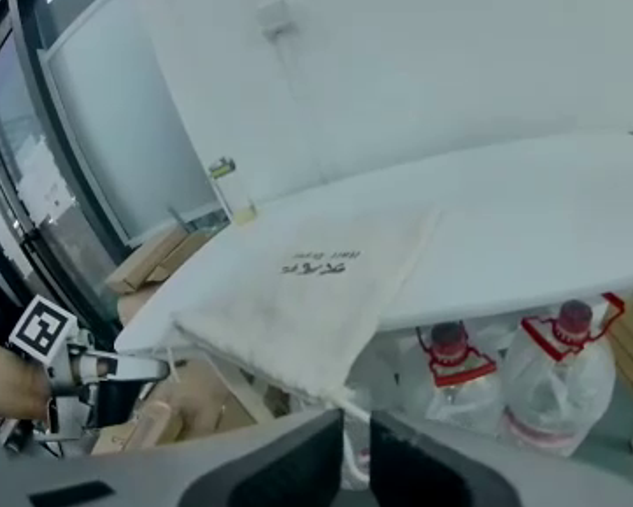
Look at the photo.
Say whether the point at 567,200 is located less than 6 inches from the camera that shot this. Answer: Nope.
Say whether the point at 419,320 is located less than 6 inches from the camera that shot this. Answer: Nope.
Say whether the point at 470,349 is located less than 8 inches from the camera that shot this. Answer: Nope.
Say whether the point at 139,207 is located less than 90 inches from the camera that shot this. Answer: Yep.
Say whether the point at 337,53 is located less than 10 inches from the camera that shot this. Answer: Nope.
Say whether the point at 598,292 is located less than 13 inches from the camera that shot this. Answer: Yep.
